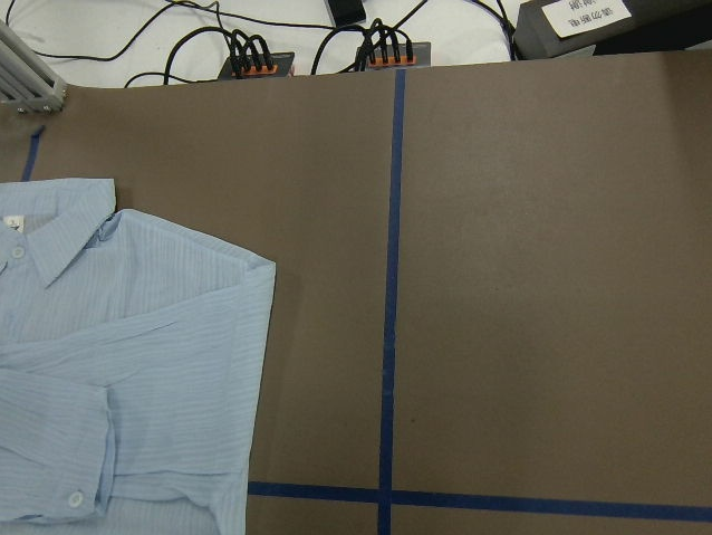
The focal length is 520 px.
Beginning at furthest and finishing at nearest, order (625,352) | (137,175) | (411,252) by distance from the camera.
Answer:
(137,175), (411,252), (625,352)

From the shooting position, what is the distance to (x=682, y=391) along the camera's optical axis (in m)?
0.391

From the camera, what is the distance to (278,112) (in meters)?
0.534

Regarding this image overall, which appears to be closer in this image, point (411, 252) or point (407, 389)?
point (407, 389)

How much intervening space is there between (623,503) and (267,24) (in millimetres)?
689

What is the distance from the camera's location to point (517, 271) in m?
0.441

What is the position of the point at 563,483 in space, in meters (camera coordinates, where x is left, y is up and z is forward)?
(-0.154, -0.160, 0.383)

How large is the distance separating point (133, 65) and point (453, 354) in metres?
0.612

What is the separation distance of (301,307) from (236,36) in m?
0.381

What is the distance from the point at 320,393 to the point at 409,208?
0.184 metres

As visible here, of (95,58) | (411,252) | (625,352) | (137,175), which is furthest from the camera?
(95,58)

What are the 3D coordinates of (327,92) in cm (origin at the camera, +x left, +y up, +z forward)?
(2.9, 18.1, 53.2)

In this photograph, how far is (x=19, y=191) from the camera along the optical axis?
1.807 ft

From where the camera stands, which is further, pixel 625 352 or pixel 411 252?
pixel 411 252

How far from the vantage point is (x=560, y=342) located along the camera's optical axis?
0.416 meters

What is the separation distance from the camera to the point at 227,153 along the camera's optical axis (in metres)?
0.527

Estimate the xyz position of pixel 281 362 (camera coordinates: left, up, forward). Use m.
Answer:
(0.064, -0.082, 0.448)

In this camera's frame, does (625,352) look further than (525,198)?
No

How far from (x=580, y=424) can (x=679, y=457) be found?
70mm

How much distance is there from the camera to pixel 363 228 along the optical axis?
1.565 feet

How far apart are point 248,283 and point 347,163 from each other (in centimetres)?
15.1

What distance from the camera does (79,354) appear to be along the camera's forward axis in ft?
1.567

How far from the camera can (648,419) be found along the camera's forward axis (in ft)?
1.274
